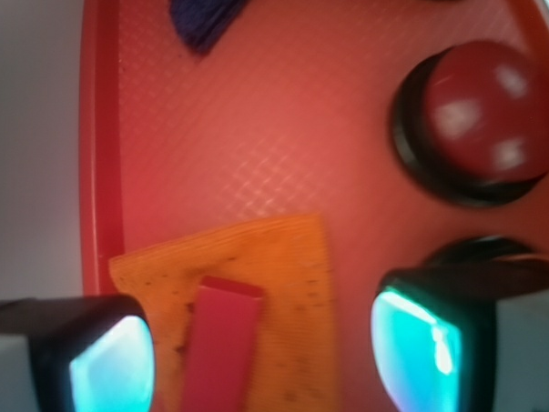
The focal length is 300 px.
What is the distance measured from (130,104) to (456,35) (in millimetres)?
188

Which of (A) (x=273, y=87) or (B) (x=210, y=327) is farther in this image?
(A) (x=273, y=87)

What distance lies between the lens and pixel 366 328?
5.76 inches

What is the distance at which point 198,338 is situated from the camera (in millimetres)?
135

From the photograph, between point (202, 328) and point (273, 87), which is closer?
point (202, 328)

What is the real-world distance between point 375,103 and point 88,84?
0.156m

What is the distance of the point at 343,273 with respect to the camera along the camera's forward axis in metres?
0.150

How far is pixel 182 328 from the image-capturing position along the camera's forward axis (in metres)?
0.142

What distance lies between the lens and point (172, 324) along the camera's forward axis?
0.143 m

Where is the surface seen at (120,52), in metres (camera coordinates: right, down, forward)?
(-0.092, -0.092, 0.171)

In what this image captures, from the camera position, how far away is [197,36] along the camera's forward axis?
0.160 m

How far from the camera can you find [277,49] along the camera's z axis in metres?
0.167

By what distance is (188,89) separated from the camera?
168mm

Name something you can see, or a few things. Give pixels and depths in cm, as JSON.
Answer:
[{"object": "red button", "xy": [481, 113], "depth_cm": 12.5}, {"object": "red block", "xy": [218, 348], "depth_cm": 13.4}]

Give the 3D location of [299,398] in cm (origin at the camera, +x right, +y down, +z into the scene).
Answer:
(1.2, 9.1, 13.8)

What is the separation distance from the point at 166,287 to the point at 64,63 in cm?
14.4

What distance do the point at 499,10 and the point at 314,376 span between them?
226 mm
